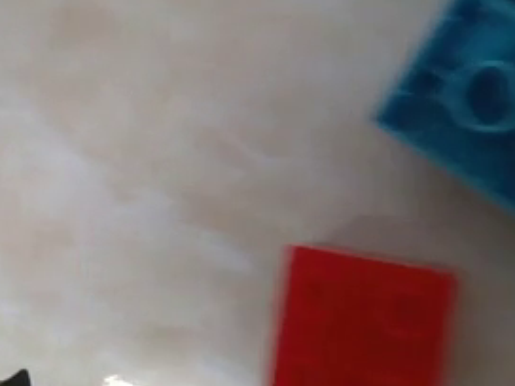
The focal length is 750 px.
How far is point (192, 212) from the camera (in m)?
0.168
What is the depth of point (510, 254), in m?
0.150
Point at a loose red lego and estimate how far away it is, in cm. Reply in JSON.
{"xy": [362, 343], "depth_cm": 13.6}
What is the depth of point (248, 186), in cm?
16.5
